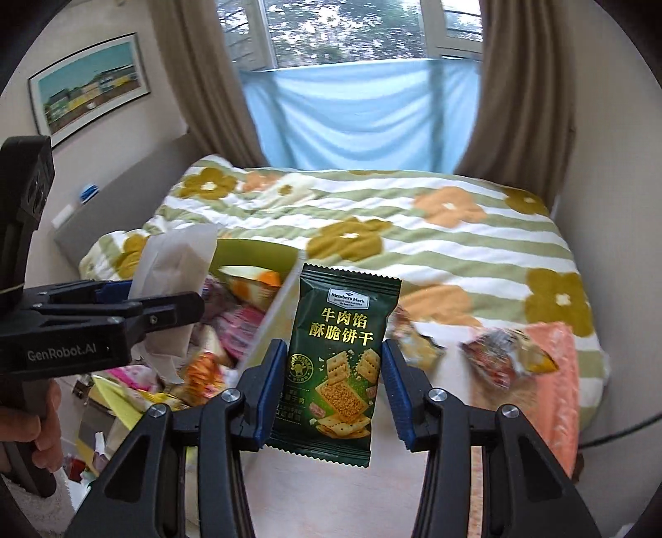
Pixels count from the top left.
What's the minimum gripper opening that fits around the green cracker packet? A rough figure will do. Tell me briefly. -> The real-world width of the green cracker packet is close to 4 centimeters.
